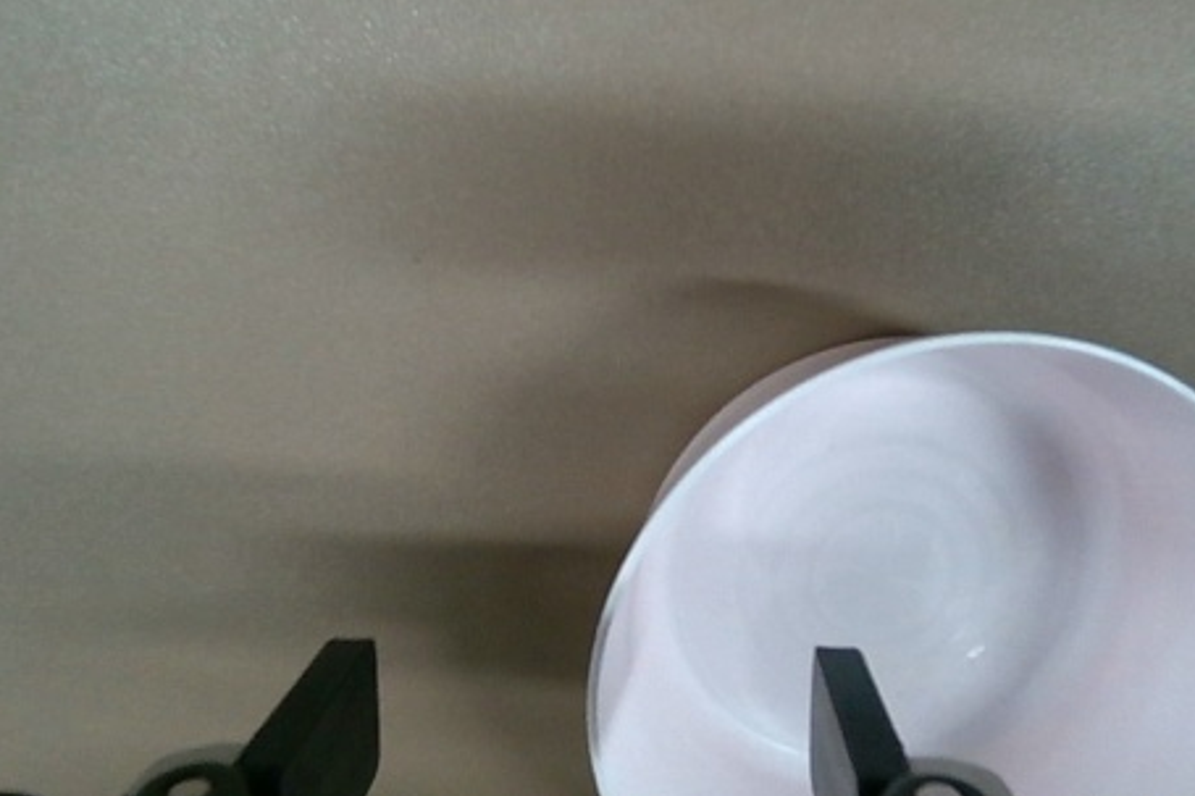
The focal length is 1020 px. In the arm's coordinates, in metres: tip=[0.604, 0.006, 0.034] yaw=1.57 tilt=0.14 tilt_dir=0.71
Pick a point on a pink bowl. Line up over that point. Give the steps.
Pink bowl: pixel (991, 568)
Where the gripper would land: (592, 723)
Error right in the image ≈ 0.081 m
Error up in the image ≈ 0.008 m
Image right, in the arm's axes = (cos(yaw), sin(yaw)) = (cos(1.57), sin(1.57)) = (0.001, 1.000)
Image up, in the arm's axes = (-sin(yaw), cos(yaw)) = (-1.000, 0.001)
Move = error right × image right + error up × image up = 0.081 × (0.001, 1.000) + 0.008 × (-1.000, 0.001) = (-0.008, 0.081) m
Goal = tip + move = (0.604, 0.006) + (-0.008, 0.081) = (0.596, 0.087) m
Distance to move = √((-0.008)² + 0.081²) = 0.081 m
Already lined up (within 0.02 m)? 0.081 ≥ 0.02, so no
